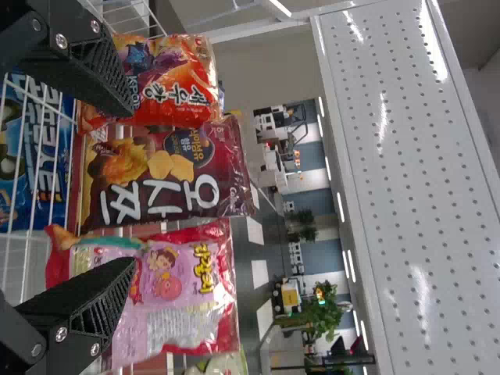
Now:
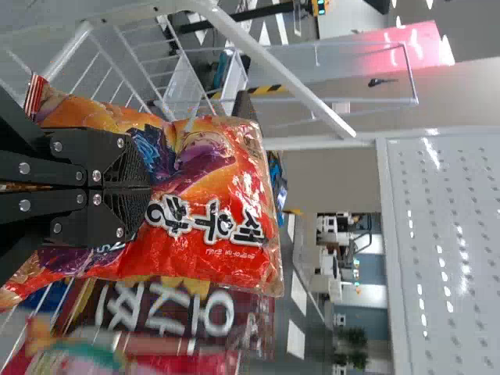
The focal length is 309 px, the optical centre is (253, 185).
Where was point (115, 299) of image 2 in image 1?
[115, 200]
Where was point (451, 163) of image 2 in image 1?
[375, 30]
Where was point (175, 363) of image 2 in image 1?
[181, 236]
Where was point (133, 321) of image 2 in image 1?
[137, 212]
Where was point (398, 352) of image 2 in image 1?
[347, 186]
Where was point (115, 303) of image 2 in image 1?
[116, 203]
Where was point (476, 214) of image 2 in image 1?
[396, 72]
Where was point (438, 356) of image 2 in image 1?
[374, 182]
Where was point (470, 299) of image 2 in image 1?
[393, 140]
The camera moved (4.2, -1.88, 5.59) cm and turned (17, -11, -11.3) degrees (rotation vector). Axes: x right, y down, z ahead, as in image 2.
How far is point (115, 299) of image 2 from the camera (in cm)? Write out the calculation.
Match in image 1: (115, 200)
Lens distortion: small
With the camera's turn undone = (115, 200) rotated by (-17, 11, 11.3) degrees = (168, 270)
Disparity in x = 168 - 115 = 53 px
Pixels from centre = 168 - 253 = -85 px
Depth = (focal length · move right - pixels from centre · move ahead) / disparity = (309 · 4.2 - (-85) · 5.59) / 53 = (1297.8 - (-475.15)) / 53 = 1772.95 / 53 = 33.5 cm
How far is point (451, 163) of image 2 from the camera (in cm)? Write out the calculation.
Match in image 1: (375, 30)
Lens distortion: small
With the camera's turn undone = (375, 30) rotated by (-17, 11, 11.3) degrees = (456, 154)
Disparity in y = 154 - 163 = -9 px, too small to triangulate
Depth ≈ 41.8 cm
